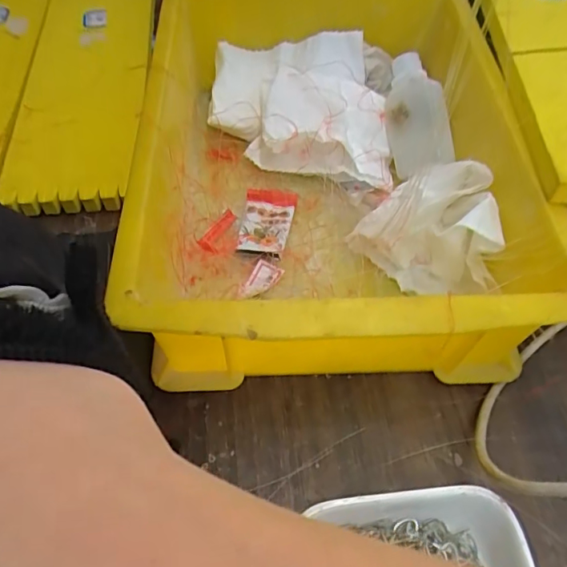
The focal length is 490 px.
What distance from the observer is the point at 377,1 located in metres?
0.29

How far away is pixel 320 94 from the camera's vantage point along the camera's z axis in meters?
0.30

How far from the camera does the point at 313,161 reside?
290 mm

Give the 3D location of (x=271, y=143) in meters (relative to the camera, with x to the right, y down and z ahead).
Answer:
(-0.007, -0.081, 0.285)

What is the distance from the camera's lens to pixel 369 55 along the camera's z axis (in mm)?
321

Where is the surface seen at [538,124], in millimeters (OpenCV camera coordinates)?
(110, -69, 211)

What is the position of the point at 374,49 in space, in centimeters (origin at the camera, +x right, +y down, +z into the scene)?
(6.0, -15.4, 32.2)

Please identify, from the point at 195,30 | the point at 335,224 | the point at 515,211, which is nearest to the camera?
the point at 515,211

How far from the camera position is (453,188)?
0.23 metres

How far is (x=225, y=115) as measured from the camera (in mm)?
304

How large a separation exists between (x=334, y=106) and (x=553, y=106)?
11.7cm

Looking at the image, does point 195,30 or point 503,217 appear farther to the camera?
point 195,30

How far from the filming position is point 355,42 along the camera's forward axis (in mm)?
317

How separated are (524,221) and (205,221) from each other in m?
0.16

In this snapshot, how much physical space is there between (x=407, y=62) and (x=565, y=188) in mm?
135

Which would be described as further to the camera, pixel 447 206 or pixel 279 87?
pixel 279 87

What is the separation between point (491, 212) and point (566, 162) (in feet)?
0.12

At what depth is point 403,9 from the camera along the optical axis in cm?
29.1

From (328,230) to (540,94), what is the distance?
0.12 m

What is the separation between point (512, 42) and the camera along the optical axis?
9.73 inches

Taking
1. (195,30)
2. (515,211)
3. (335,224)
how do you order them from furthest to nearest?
(195,30)
(335,224)
(515,211)

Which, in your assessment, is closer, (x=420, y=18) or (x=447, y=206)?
(x=447, y=206)

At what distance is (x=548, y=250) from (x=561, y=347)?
0.244ft
